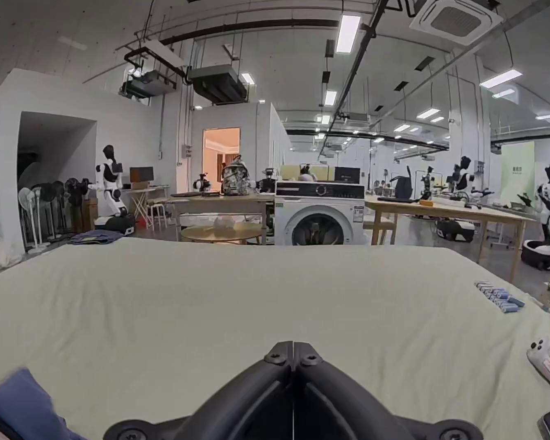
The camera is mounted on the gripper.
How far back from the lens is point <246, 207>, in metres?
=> 1.745
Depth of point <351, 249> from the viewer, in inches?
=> 38.1
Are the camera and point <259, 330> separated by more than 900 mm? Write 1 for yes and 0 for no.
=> 0
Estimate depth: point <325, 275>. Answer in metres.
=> 0.702
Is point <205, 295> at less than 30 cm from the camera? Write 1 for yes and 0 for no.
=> 0
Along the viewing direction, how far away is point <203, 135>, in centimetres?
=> 647.3
